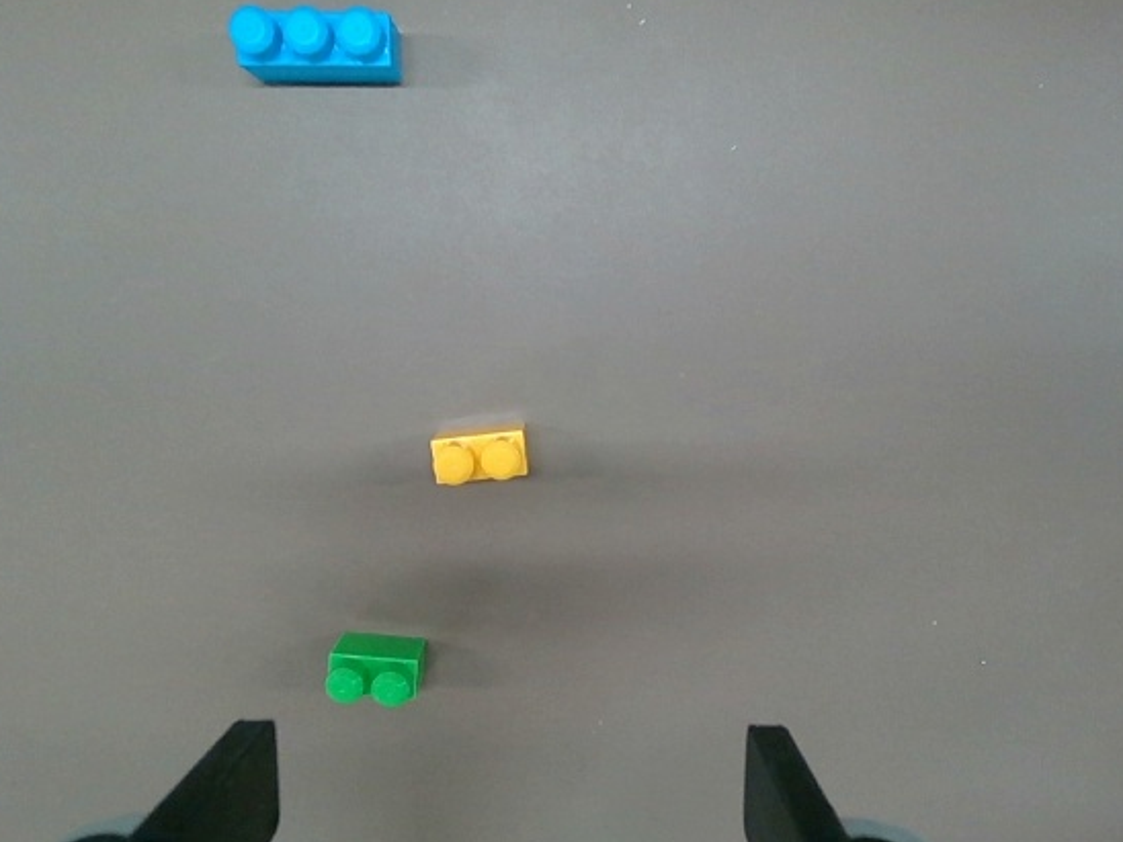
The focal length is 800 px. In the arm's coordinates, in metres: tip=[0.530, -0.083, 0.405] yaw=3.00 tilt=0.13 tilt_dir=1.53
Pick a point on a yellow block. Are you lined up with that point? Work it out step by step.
Yellow block: pixel (466, 457)
Where the gripper would land: (543, 405)
Gap right in the image ≈ -0.051 m
Gap up in the image ≈ -0.025 m
Image right, in the arm's axes = (cos(yaw), sin(yaw)) = (cos(3.00), sin(3.00)) = (-0.990, 0.141)
Image up, in the arm's axes = (-sin(yaw), cos(yaw)) = (-0.141, -0.990)
Move = gap right · image right + gap up · image up = -0.051 · (-0.990, 0.141) + (-0.025) · (-0.141, -0.990) = (0.054, 0.018) m
Goal = tip + move = (0.530, -0.083) + (0.054, 0.018) = (0.584, -0.065) m
Length of the move = √(0.054² + 0.018²) = 0.057 m
Lined up (within 0.02 m)? 0.057 ≥ 0.02, so no
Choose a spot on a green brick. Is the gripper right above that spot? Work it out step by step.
Green brick: pixel (380, 666)
Where the gripper would land: (543, 405)
Gap right in the image ≈ -0.119 m
Gap up in the image ≈ -0.176 m
Image right, in the arm's axes = (cos(yaw), sin(yaw)) = (cos(3.00), sin(3.00)) = (-0.990, 0.141)
Image up, in the arm's axes = (-sin(yaw), cos(yaw)) = (-0.141, -0.990)
Move = gap right · image right + gap up · image up = -0.119 · (-0.990, 0.141) + (-0.176) · (-0.141, -0.990) = (0.143, 0.157) m
Goal = tip + move = (0.530, -0.083) + (0.143, 0.157) = (0.673, 0.074) m
Length of the move = √(0.143² + 0.157²) = 0.212 m
Lined up (within 0.02 m)? 0.212 ≥ 0.02, so no
